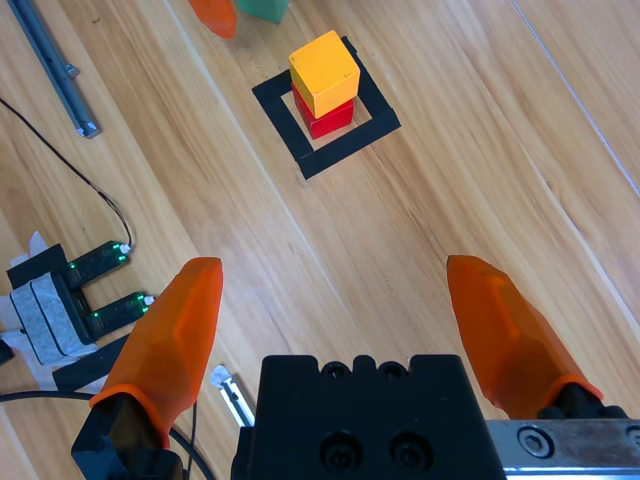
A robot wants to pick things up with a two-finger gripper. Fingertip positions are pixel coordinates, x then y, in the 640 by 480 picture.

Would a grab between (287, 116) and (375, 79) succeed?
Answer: Yes

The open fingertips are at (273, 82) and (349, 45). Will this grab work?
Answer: Yes

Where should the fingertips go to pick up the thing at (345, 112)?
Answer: [[287, 110], [361, 60]]

